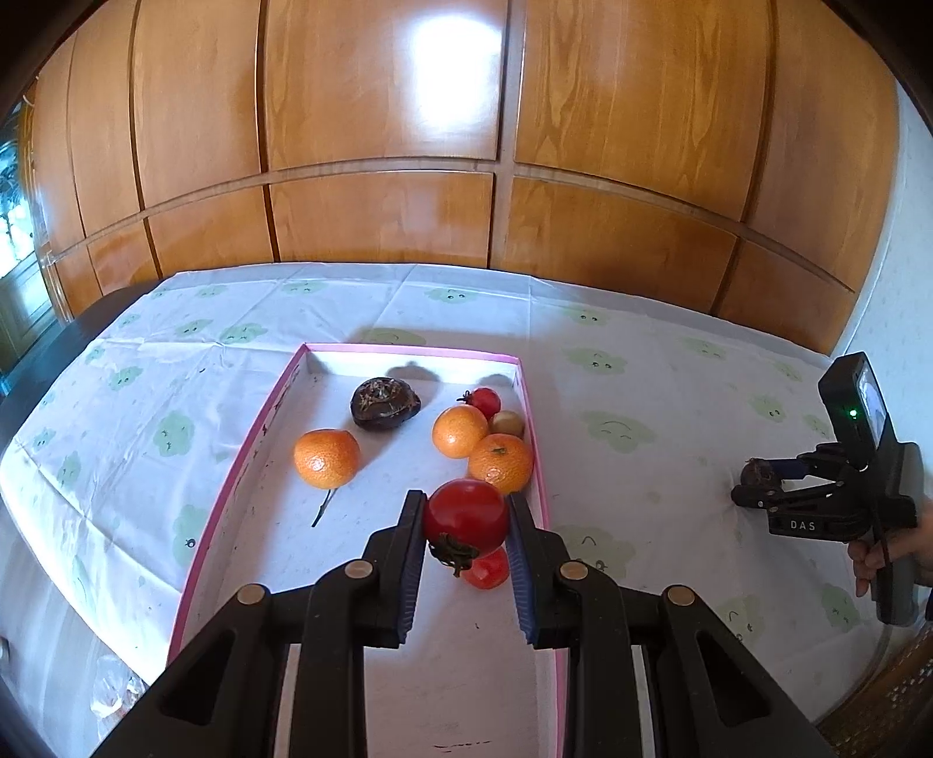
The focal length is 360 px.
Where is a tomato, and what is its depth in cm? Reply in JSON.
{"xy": [467, 514], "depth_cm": 10.0}
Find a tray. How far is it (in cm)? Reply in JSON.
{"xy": [465, 683], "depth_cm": 13.8}
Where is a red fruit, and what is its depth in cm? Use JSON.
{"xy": [484, 398], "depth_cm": 26.0}
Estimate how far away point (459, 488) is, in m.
0.11
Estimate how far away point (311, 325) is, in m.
0.36
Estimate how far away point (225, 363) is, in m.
0.31
